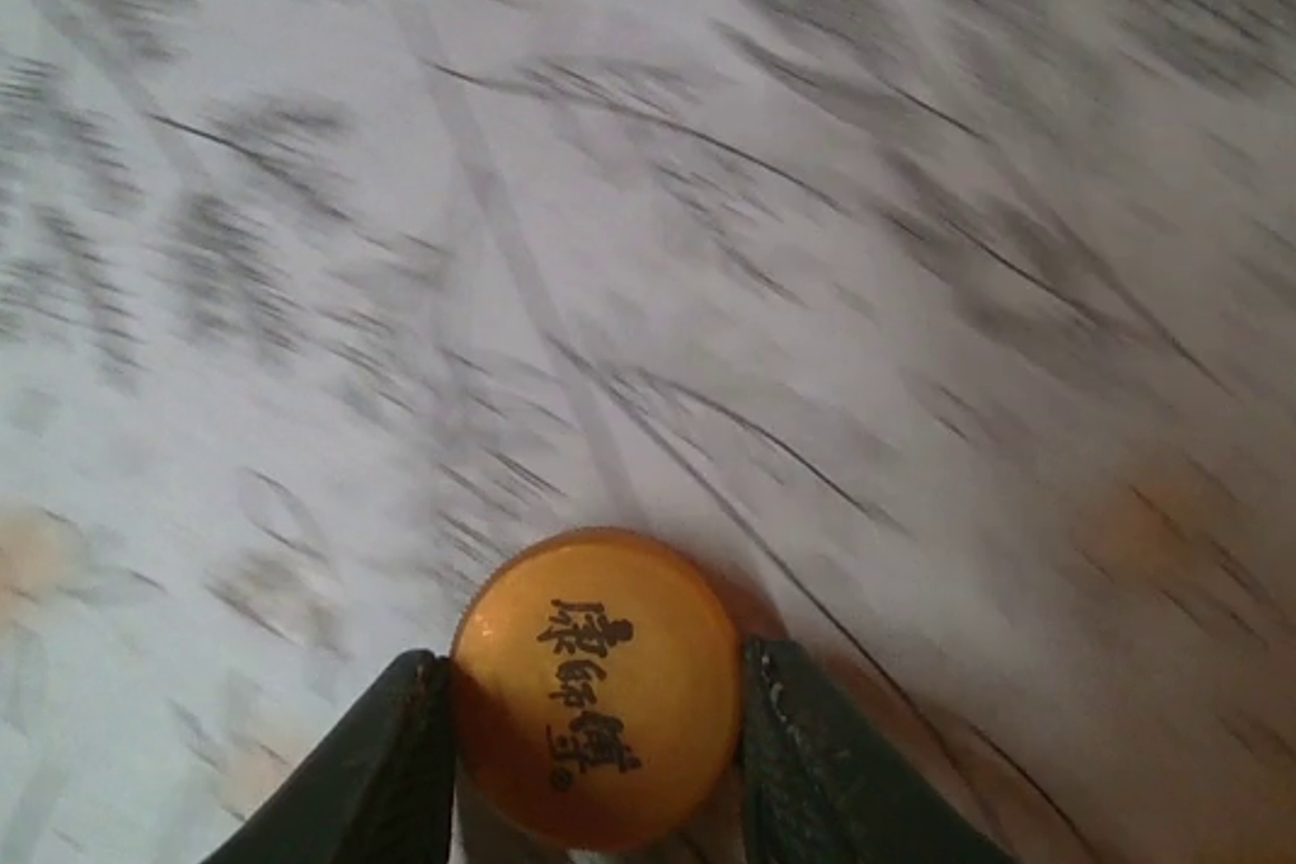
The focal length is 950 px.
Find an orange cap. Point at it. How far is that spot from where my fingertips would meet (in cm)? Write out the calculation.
Where the fingertips would meet: at (593, 691), depth ≈ 9.6 cm
Orange cap: at (595, 651), depth ≈ 9.1 cm
Forward = object depth − fingertip depth = 9.1 − 9.6 = -0.5 cm
Right of the fingertips ≈ 0.0 cm
Down from the fingertips ≈ -0.5 cm
Distance = √(forward² + right² + down²) = √((-0.5)² + 0.0² + (-0.5)²) = 0.7 cm
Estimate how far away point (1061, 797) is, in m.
0.096
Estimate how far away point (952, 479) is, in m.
0.103
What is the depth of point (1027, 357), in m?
0.105
